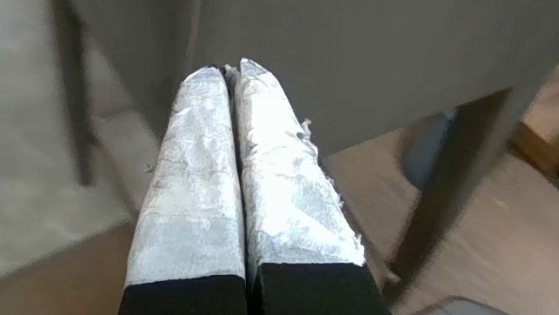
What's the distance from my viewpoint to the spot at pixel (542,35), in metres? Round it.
0.44 m, roughly.
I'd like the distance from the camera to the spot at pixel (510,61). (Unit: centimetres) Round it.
Close to 45 cm.
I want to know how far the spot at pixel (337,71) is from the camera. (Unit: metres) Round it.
Roughly 0.34 m from the viewpoint.
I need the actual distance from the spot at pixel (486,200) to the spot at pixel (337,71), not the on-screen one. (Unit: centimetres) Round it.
About 89 cm apart.
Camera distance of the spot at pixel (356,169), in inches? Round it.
Its depth is about 45 in.
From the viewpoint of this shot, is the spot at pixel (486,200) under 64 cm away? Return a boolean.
false
